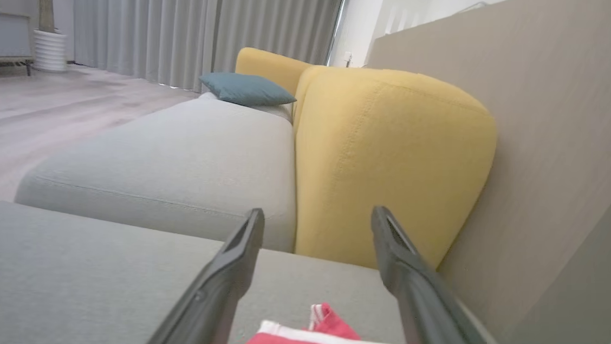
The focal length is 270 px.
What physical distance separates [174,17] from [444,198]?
3.790 m

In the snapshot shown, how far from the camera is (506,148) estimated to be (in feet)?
1.612

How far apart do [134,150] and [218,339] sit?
0.688 m

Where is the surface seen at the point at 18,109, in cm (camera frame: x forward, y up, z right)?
(162.5, 38.5, -175.0)

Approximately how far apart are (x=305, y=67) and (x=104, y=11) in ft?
8.279

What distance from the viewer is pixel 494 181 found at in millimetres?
497

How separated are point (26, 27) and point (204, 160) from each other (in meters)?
2.884

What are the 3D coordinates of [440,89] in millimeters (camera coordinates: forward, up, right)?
(462, 141, 232)

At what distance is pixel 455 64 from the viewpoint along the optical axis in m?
0.729

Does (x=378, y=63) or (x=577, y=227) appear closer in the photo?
(x=577, y=227)

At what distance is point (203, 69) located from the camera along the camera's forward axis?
11.382 ft

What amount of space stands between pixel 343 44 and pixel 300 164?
6.975 ft

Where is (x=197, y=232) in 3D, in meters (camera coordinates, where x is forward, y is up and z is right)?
(0.529, -0.121, -0.214)

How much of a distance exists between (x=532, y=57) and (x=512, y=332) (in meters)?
0.484

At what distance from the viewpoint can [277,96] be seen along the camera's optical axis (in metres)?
1.676

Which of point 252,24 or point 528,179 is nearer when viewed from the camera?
point 528,179

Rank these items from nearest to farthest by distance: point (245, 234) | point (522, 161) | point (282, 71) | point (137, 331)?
1. point (245, 234)
2. point (137, 331)
3. point (522, 161)
4. point (282, 71)

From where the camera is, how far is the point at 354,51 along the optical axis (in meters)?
2.070

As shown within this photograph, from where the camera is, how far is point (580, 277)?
1.125 feet

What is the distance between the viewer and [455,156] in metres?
0.455

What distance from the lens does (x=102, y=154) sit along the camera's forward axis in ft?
1.943

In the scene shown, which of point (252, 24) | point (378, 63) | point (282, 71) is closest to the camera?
point (378, 63)

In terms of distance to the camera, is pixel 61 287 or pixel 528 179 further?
pixel 528 179
